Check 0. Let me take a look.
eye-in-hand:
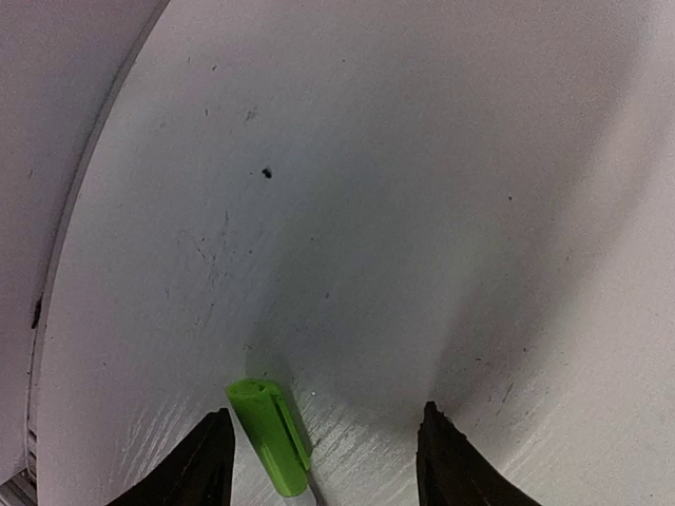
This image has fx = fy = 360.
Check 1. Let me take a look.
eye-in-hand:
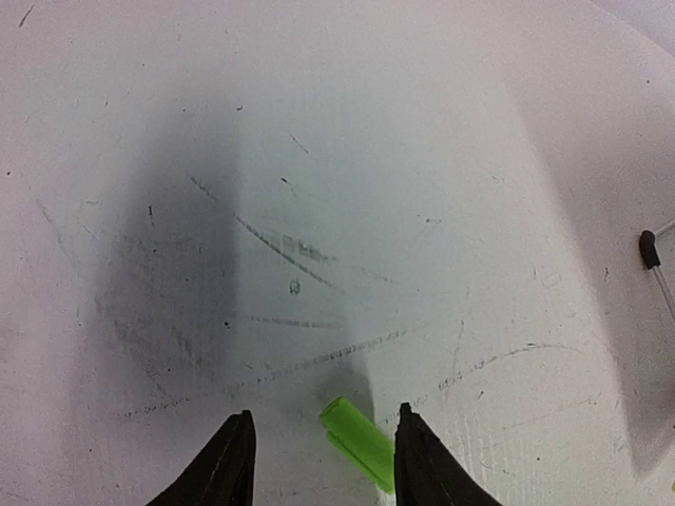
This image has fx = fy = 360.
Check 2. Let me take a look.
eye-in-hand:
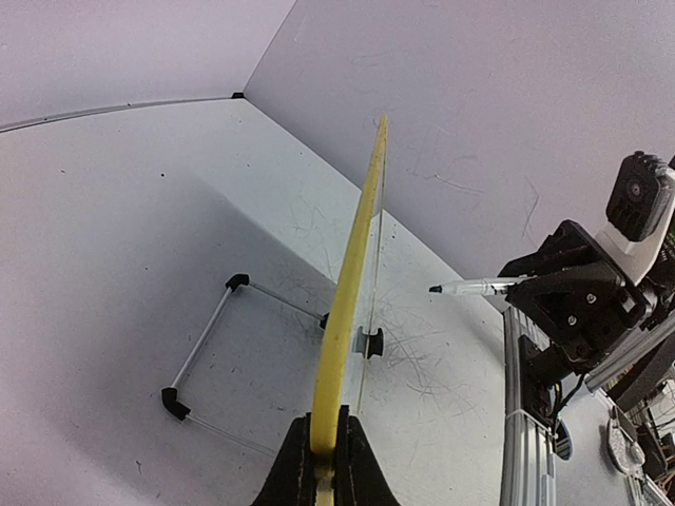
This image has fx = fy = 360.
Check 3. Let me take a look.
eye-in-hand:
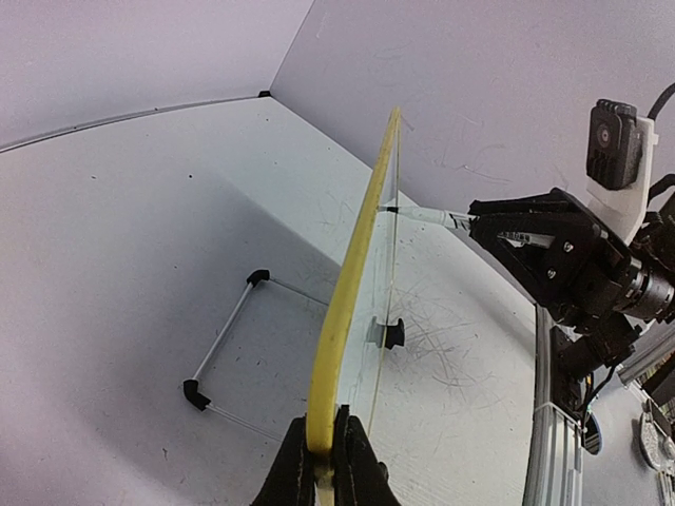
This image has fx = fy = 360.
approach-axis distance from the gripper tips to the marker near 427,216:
139 millimetres.
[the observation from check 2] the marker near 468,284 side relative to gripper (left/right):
Right.
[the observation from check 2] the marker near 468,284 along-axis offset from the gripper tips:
99 millimetres.
